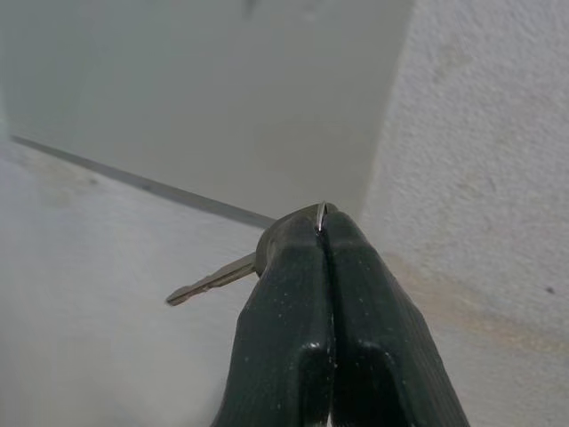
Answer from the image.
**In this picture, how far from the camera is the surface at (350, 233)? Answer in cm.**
Depth: 8.1 cm.

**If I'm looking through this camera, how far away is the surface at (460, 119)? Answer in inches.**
The camera is 6.3 in from the surface at (460, 119).

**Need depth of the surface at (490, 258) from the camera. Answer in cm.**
Looks like 17.6 cm.

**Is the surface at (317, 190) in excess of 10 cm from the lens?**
yes

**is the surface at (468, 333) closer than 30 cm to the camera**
yes

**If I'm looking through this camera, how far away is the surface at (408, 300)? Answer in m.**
Close to 0.067 m.

